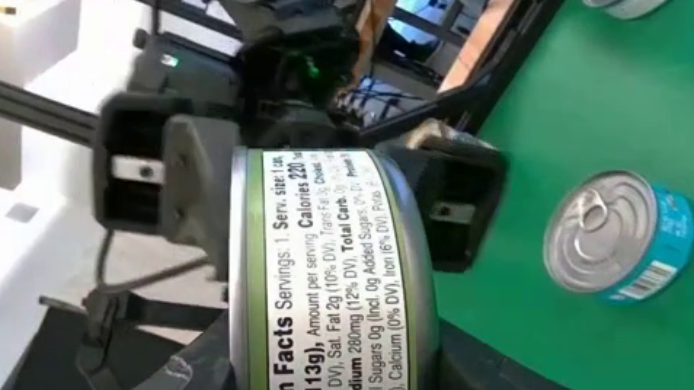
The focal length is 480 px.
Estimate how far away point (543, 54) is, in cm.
49.1
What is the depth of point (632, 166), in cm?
33.6
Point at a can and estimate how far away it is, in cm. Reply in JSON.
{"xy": [620, 232], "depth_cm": 29.1}
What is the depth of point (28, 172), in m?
3.805
